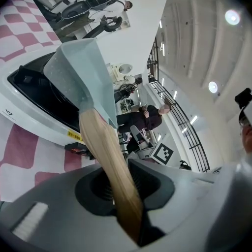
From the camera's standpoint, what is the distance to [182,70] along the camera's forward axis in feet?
15.186

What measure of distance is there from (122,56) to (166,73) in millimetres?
6201

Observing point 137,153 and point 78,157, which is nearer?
point 78,157

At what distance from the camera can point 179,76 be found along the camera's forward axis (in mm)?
5034

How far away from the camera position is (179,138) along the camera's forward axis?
3259mm

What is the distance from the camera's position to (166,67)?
5946 millimetres

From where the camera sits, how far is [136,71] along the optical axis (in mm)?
3110

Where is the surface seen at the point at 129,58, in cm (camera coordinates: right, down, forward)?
(15.3, -284.2, 246.8)

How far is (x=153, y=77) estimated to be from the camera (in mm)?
5183

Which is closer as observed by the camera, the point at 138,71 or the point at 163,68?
the point at 138,71

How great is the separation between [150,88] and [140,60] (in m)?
2.758

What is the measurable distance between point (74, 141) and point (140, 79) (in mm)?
2293

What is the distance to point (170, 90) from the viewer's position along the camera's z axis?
6827mm

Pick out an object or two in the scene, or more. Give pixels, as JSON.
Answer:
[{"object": "pan", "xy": [84, 69]}, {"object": "handle", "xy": [106, 158]}, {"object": "stove", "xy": [22, 106]}]

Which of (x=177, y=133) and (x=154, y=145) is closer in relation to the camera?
(x=154, y=145)

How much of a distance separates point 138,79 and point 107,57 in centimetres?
182.5

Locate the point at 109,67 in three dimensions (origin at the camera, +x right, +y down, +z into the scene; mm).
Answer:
(-629, -2277, 2409)

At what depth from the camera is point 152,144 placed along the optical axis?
0.790 ft
